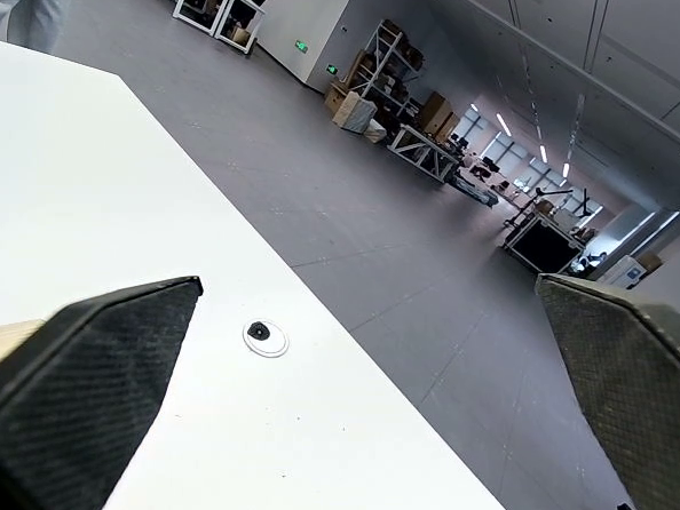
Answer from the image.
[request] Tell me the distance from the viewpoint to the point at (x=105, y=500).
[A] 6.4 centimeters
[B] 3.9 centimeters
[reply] A
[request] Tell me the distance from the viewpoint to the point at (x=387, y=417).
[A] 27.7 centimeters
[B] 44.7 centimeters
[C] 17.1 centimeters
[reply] B
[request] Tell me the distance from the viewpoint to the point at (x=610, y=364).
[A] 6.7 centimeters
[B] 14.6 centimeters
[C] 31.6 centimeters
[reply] A
